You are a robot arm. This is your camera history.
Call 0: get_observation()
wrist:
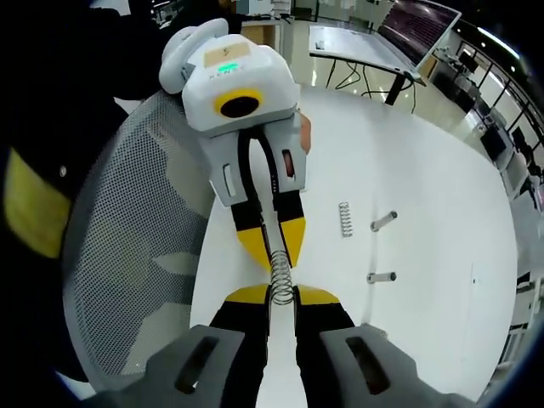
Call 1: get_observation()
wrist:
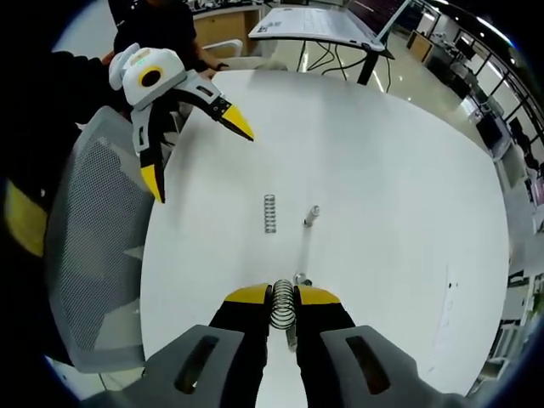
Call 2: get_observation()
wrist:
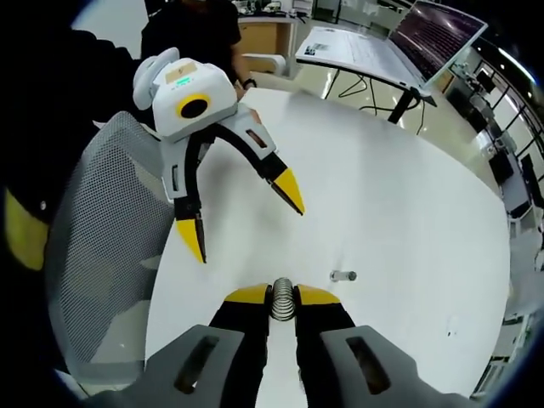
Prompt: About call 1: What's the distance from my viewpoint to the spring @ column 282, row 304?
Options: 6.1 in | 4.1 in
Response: 4.1 in

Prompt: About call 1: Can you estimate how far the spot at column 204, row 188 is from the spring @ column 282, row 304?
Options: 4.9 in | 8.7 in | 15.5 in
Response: 8.7 in

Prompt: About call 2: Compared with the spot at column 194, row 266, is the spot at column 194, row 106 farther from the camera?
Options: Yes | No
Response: No

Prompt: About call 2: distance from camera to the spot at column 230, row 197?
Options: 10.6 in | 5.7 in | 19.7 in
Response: 10.6 in

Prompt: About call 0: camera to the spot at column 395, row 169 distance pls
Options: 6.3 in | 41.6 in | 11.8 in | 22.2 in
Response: 11.8 in

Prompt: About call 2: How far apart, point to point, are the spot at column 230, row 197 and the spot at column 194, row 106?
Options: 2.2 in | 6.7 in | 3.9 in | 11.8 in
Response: 6.7 in

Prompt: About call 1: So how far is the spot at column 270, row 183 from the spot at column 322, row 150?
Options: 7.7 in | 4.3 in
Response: 4.3 in

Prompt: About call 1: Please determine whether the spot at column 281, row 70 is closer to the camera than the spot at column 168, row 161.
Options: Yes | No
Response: No

